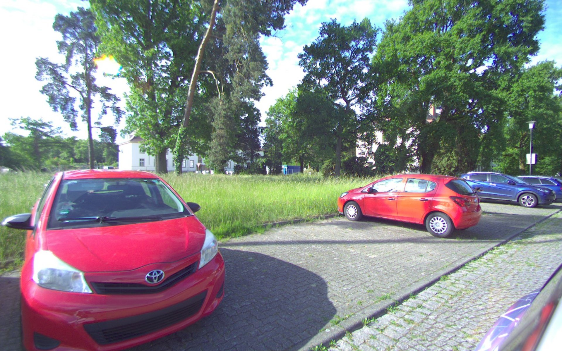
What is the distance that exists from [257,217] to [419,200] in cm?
425

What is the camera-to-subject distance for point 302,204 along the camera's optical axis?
9516 mm

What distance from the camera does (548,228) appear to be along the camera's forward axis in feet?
26.7

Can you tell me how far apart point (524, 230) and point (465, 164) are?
48.2 meters

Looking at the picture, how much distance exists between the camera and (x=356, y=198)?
8863mm

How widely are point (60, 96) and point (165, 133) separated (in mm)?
20707

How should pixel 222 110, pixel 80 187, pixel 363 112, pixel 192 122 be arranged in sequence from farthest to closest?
pixel 363 112 > pixel 192 122 > pixel 222 110 > pixel 80 187

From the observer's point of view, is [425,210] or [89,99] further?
[89,99]

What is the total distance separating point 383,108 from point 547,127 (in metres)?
44.1

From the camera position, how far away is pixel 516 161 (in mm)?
59872

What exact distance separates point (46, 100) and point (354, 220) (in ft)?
144

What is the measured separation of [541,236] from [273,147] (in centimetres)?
4925

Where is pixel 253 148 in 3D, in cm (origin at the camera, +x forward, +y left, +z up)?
(5421, 436, 430)

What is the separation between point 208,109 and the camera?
2444 centimetres

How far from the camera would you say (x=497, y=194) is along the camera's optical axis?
47.8 feet

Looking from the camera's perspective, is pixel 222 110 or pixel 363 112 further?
pixel 363 112

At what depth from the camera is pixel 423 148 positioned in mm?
33215

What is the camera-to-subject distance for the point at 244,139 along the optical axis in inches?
2156

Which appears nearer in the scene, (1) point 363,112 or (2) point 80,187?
(2) point 80,187

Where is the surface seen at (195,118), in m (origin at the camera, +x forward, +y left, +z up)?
(27.41, 7.66, 4.87)

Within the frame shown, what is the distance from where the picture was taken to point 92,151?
37.4 m

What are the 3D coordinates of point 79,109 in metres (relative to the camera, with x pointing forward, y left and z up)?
(39.23, 26.69, 8.18)

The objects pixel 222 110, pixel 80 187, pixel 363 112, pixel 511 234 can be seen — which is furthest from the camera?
pixel 363 112
